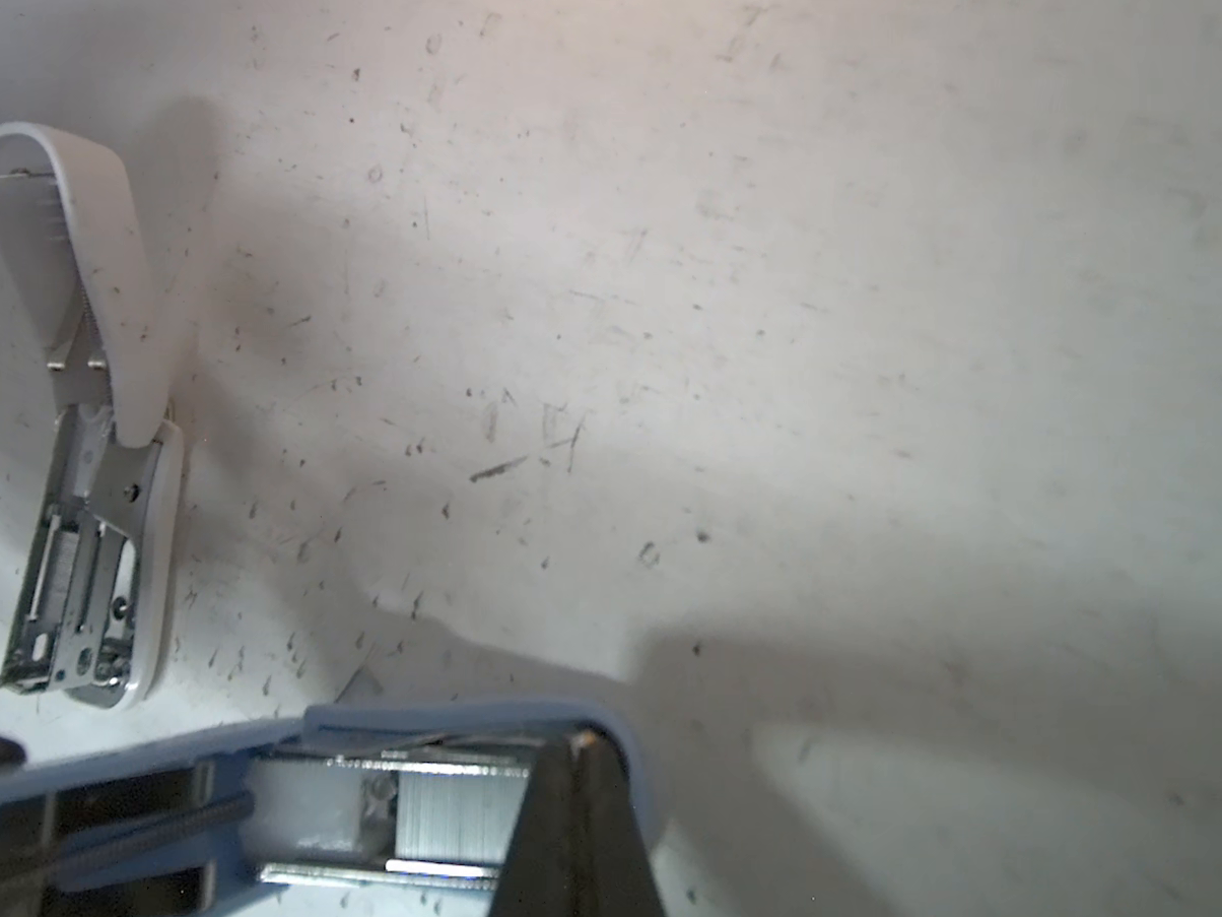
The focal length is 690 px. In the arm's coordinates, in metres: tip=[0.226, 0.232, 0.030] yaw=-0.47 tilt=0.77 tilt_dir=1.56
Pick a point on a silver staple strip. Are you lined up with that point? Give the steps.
Silver staple strip: pixel (446, 805)
Going straight down, the gripper lands at: (610, 743)
Gap right in the picture ≈ -0.020 m
Gap up in the picture ≈ -0.005 m
Picture right, in the arm's axes = (cos(yaw), sin(yaw)) = (cos(-0.47), sin(-0.47)) = (0.892, -0.453)
Picture up, in the arm's axes = (-sin(yaw), cos(yaw)) = (0.453, 0.892)
Move = gap right × picture right + gap up × picture up = -0.020 × (0.892, -0.453) + (-0.005) × (0.453, 0.892) = (-0.020, 0.005) m
Target = tip + move = (0.226, 0.232) + (-0.020, 0.005) = (0.206, 0.237) m
Distance to move = √((-0.020)² + 0.005²) = 0.021 m
Lined up (within 0.02 m)? 0.021 ≥ 0.02, so no
